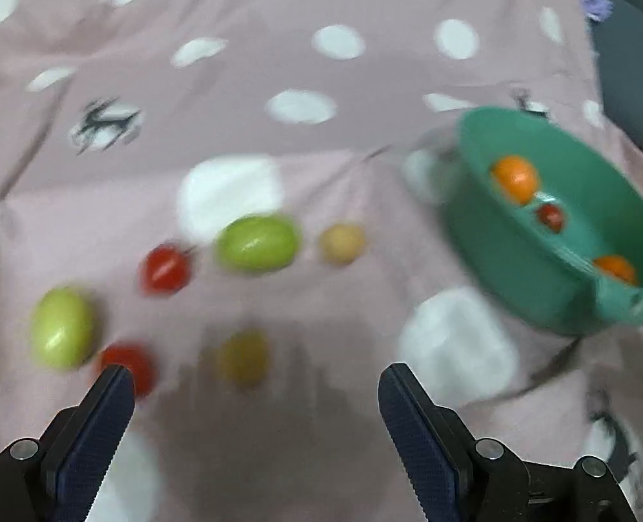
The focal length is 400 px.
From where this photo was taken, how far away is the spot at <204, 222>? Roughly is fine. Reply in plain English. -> Maybe 255 millimeters.
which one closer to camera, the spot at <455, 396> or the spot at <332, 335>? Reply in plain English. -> The spot at <455, 396>, by the look of it.
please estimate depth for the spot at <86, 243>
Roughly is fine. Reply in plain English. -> About 219 millimeters from the camera.
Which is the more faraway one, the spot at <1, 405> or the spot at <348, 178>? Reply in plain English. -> The spot at <348, 178> is more distant.
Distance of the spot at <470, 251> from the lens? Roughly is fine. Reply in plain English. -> About 260 millimeters from the camera.
